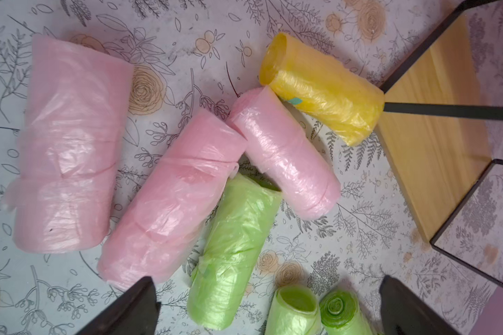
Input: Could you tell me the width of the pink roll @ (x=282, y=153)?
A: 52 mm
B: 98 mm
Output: A: 52 mm
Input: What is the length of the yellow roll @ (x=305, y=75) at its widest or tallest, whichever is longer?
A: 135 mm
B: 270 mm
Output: A: 135 mm
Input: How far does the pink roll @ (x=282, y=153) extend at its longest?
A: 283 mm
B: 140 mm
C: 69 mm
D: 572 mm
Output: B: 140 mm
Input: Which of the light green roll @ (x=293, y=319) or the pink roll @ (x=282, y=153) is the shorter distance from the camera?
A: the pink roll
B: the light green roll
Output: A: the pink roll
